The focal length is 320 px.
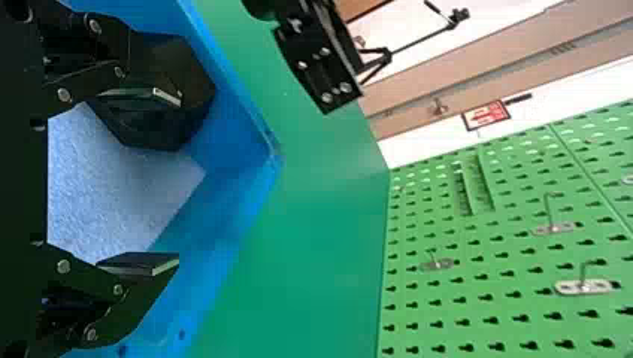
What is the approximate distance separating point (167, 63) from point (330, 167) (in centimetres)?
49.2

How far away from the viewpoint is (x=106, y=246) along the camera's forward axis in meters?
0.244

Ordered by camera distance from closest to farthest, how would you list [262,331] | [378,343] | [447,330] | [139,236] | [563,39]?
1. [139,236]
2. [262,331]
3. [447,330]
4. [378,343]
5. [563,39]

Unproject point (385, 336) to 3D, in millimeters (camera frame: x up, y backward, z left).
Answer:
(-324, -672, -142)

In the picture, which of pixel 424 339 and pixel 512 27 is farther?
pixel 512 27

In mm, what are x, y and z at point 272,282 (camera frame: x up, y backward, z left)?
(-136, -434, 61)

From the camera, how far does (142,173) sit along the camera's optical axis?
290mm

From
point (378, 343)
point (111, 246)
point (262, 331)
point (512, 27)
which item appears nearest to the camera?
point (111, 246)

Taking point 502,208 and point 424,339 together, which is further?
point 502,208

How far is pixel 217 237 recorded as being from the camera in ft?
0.787

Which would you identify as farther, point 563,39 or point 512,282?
point 563,39

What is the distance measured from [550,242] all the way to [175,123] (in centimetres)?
73.6

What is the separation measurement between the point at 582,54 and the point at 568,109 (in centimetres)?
44.5

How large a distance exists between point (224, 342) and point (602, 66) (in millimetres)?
1658

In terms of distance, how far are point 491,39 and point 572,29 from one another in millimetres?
404

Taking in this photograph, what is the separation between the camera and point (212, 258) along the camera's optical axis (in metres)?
0.225

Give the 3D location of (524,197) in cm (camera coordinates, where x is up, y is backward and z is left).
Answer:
(-3.8, -78.5, -50.7)

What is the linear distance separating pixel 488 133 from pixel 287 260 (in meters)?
1.112

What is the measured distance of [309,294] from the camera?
0.500m

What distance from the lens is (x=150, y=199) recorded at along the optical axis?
28.8 cm

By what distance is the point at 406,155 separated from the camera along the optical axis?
1.443m

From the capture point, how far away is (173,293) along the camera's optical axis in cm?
20.6

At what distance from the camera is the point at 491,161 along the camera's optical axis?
94.6 centimetres
